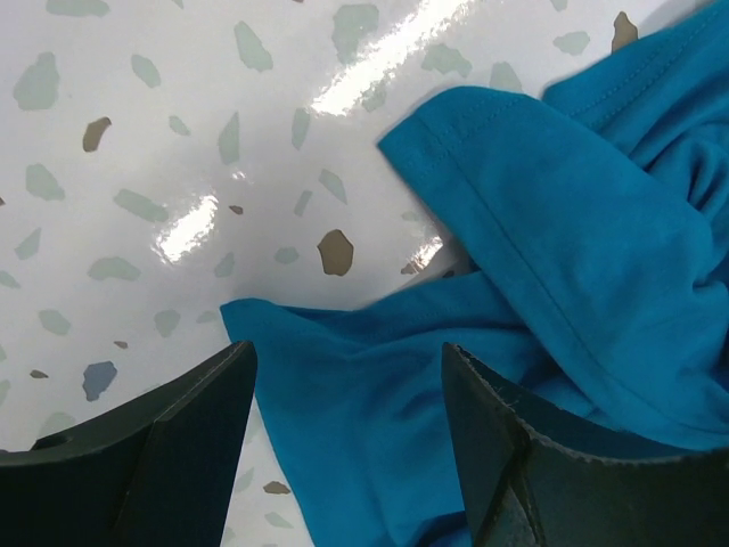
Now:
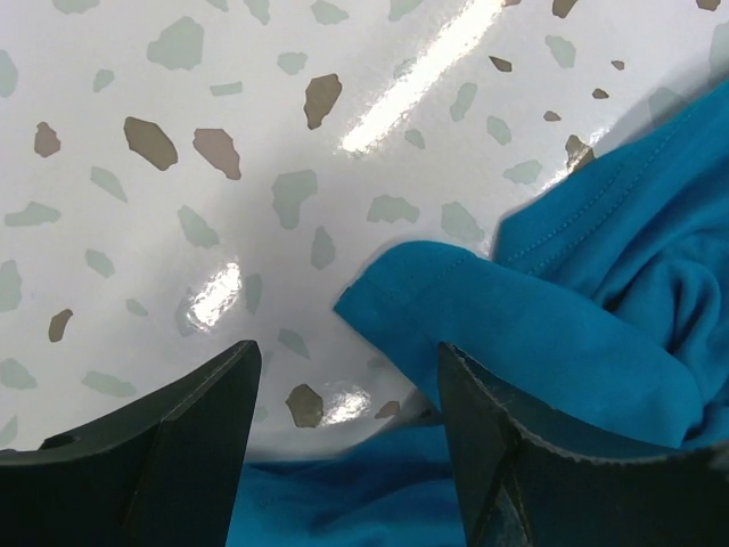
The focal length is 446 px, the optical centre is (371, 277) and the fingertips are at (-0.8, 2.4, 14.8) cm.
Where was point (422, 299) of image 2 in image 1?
[470, 141]
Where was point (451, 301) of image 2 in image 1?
[500, 140]
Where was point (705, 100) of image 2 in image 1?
out of view
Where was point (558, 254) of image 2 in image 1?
[595, 123]
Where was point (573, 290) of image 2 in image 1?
[613, 145]
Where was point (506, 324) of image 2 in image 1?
[550, 163]
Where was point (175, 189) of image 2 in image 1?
[235, 3]
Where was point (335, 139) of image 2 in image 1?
out of view
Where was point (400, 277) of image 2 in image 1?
[451, 116]
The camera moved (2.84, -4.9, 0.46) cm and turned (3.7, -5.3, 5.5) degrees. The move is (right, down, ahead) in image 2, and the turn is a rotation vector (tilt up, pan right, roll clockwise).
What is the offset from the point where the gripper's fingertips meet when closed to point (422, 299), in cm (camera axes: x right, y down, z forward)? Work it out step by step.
In image 1: (470, 141)
Lens distortion: small
With the camera's turn undone = (470, 141) rotated by (-3.7, 5.3, -5.5) degrees = (500, 158)
Disparity in y = 158 − 299 = -141 px
Pixels from centre = 158 − 277 = -119 px
Depth = (focal length × move down − pixels from centre × move ahead) ÷ disparity = (446 × (-4.9) − (-119) × 0.46) ÷ (-141) = (-2185.4 − (-54.74)) ÷ (-141) = -2130.66 ÷ (-141) = 15.1 cm
Right of the camera = (x − centre x) × depth ÷ focal length = (422 − 371) × 15.1 ÷ 446 = 1.7 cm
Down from the camera = (y − centre y) × depth ÷ focal length = (299 − 277) × 15.1 ÷ 446 = 0.7 cm
From the fingertips = (right, down, depth) − fingertips = (1.7, 0.7, 15.1) − (-0.8, 2.4, 14.8) = (2.5, -1.7, 0.3) cm
Between the fingers? maybe
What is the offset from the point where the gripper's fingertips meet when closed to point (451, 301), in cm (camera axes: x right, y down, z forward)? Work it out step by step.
In image 1: (500, 140)
Lens distortion: small
With the camera's turn undone = (500, 140) rotated by (-3.7, 5.3, -5.5) degrees = (530, 154)
Disparity in y = 154 − 301 = -147 px
Pixels from centre = 154 − 277 = -123 px
Depth = (focal length × move down − pixels from centre × move ahead) ÷ disparity = (446 × (-4.9) − (-123) × 0.46) ÷ (-147) = (-2185.4 − (-56.58)) ÷ (-147) = -2128.82 ÷ (-147) = 14.5 cm
Right of the camera = (x − centre x) × depth ÷ focal length = (451 − 371) × 14.5 ÷ 446 = 2.6 cm
Down from the camera = (y − centre y) × depth ÷ focal length = (301 − 277) × 14.5 ÷ 446 = 0.8 cm
From the fingertips = (right, down, depth) − fingertips = (2.6, 0.8, 14.5) − (-0.8, 2.4, 14.8) = (3.4, -1.6, -0.3) cm
Between the fingers? maybe
